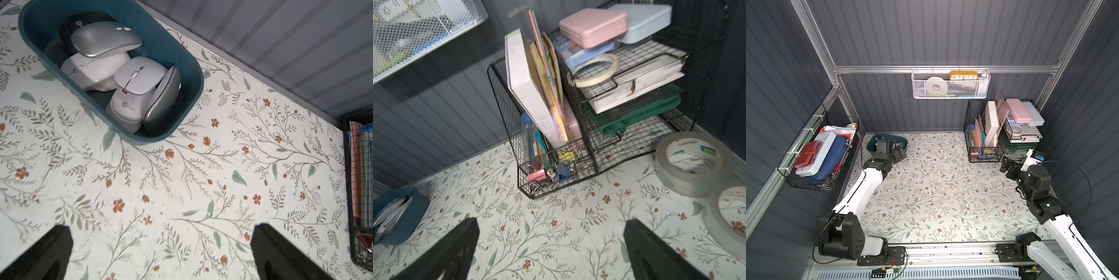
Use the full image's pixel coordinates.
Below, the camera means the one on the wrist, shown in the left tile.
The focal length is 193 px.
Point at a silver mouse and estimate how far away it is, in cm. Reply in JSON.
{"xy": [106, 38], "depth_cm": 28.1}
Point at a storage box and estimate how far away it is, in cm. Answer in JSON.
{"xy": [186, 70], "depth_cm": 31.8}
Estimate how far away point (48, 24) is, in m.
0.289
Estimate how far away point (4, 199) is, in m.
0.231
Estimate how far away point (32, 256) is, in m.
0.072
